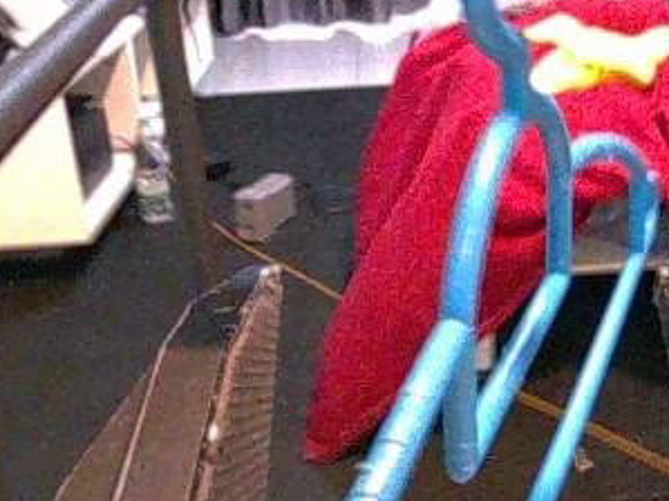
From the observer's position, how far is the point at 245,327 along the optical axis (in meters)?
0.096

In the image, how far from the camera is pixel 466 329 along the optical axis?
162mm

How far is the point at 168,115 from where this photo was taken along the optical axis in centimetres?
58.6

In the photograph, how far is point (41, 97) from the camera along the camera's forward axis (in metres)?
0.268

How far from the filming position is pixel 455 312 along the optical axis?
0.165 metres

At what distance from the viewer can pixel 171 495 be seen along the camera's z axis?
0.250ft

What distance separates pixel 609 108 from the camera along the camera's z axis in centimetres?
135.4

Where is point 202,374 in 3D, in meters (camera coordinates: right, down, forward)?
(-0.012, 0.011, 0.088)

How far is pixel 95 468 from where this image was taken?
8.1cm

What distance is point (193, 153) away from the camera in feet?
1.983
